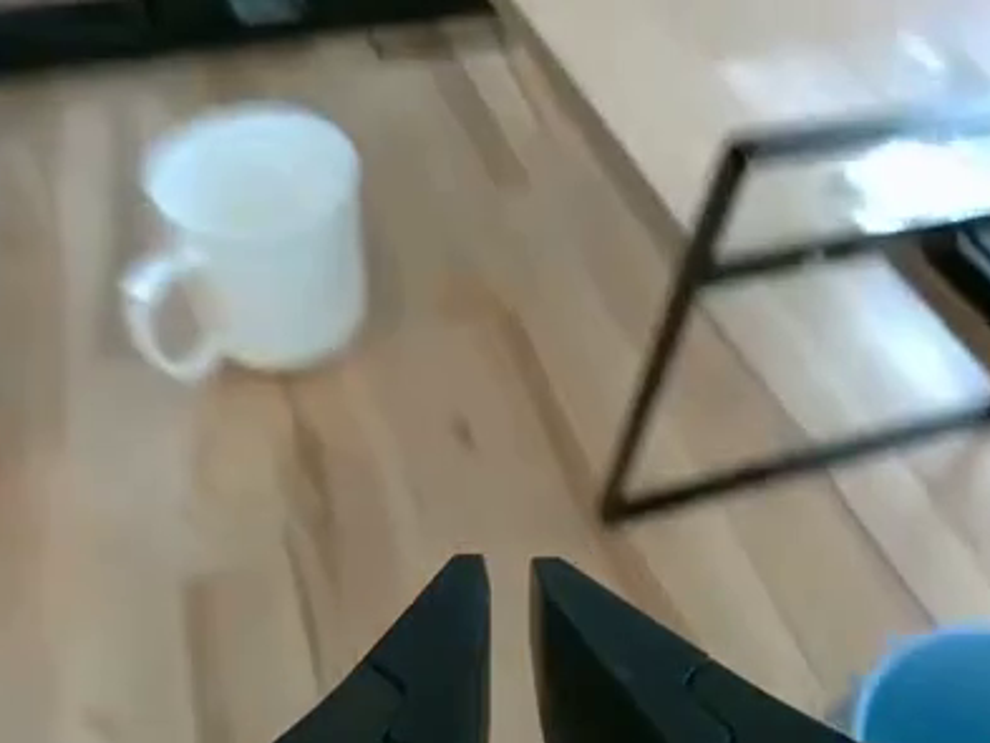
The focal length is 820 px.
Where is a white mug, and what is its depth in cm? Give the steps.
Location: (248, 175)
Endpoints: (233, 108), (248, 366)
Apparent size = sqrt((248 - 233)^2 + (366 - 108)^2) = 258 px
Real size: about 11.3 cm
Depth = focal length * real size / apparent size = 820 * 11.3 / 258 = 35.9 cm
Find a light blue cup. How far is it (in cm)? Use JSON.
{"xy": [983, 691], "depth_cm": 22.7}
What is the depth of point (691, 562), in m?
0.33
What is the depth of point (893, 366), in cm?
39.4
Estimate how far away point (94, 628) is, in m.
0.31
